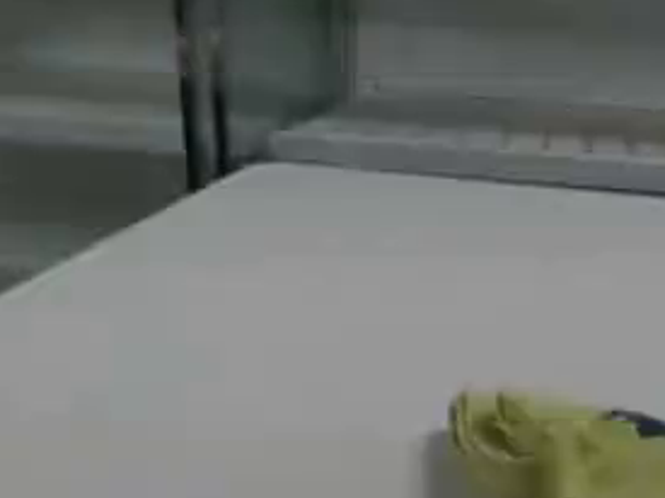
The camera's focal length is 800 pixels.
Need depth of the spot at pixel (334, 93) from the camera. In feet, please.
4.6 ft
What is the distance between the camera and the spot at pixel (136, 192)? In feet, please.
5.2 ft
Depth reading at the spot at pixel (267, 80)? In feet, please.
3.7 ft
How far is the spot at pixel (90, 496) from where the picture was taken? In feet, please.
0.8 ft
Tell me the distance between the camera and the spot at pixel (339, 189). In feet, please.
1.9 ft
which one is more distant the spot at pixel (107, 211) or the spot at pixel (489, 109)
the spot at pixel (107, 211)
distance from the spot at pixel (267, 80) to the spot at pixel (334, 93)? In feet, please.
0.9 ft
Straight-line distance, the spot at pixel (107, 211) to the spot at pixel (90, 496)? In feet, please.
4.6 ft
